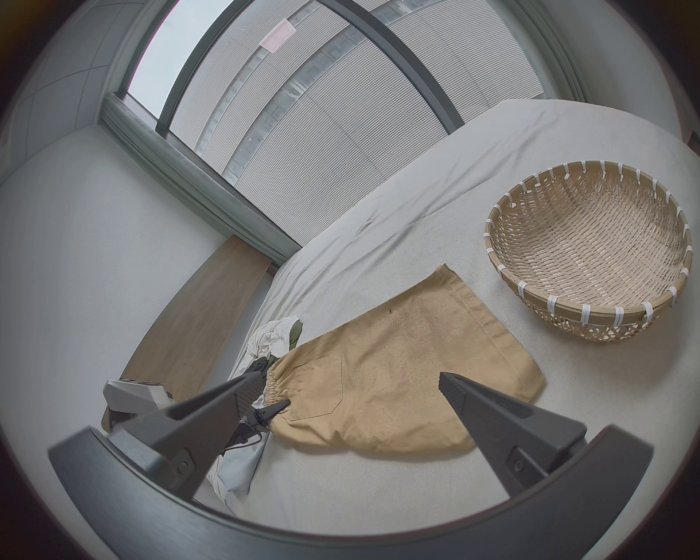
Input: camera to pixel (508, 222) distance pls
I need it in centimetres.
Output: 21.9 centimetres
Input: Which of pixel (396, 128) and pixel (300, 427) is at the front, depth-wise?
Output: pixel (300, 427)
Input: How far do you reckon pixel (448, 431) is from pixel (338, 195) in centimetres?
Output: 133.2 centimetres
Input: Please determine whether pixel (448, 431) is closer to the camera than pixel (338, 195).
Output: yes
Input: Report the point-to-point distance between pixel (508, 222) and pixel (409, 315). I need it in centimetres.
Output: 21.7 centimetres
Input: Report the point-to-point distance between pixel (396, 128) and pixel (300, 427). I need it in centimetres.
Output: 140.6 centimetres
